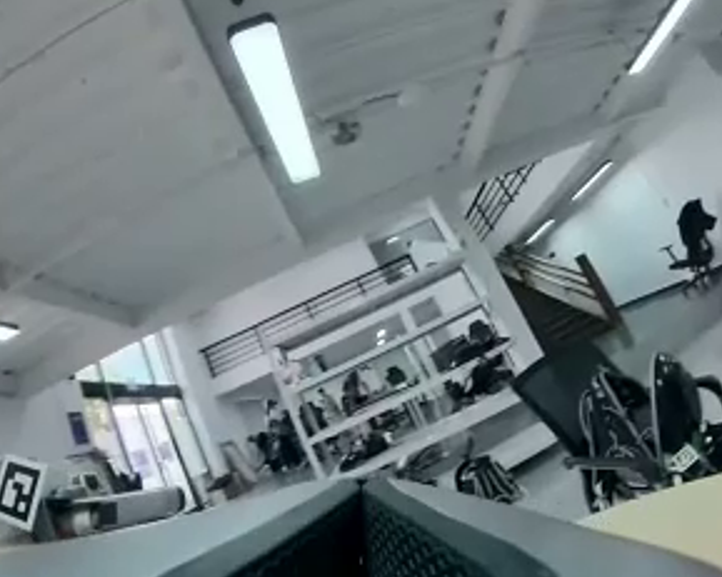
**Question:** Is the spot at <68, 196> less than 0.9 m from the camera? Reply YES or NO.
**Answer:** NO

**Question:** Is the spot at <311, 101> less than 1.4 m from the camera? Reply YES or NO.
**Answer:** NO

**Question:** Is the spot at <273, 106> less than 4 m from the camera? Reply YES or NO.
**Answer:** YES

